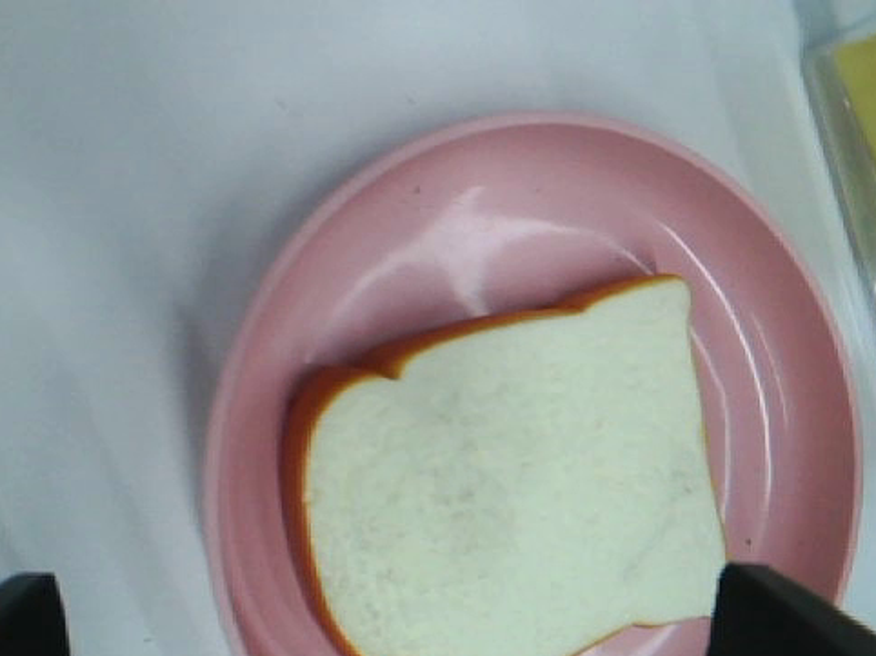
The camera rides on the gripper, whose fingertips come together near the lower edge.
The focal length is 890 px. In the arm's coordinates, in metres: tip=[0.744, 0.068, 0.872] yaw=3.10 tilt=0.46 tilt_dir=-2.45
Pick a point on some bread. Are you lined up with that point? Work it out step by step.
Bread: at (497, 489)
Spot straight below the gripper: (221, 492)
Gap right in the picture ≈ 0.077 m
Gap up in the picture ≈ -0.002 m
Picture right, in the arm's axes = (cos(yaw), sin(yaw)) = (cos(3.10), sin(3.10)) = (-0.999, 0.042)
Picture up, in the arm's axes = (-sin(yaw), cos(yaw)) = (-0.042, -0.999)
Move = gap right × picture right + gap up × picture up = 0.077 × (-0.999, 0.042) + (-0.002) × (-0.042, -0.999) = (-0.077, 0.005) m
Goal = tip + move = (0.744, 0.068) + (-0.077, 0.005) = (0.667, 0.073) m
Distance to move = √((-0.077)² + 0.005²) = 0.077 m
Lined up (within 0.02 m)? 0.077 ≥ 0.02, so no
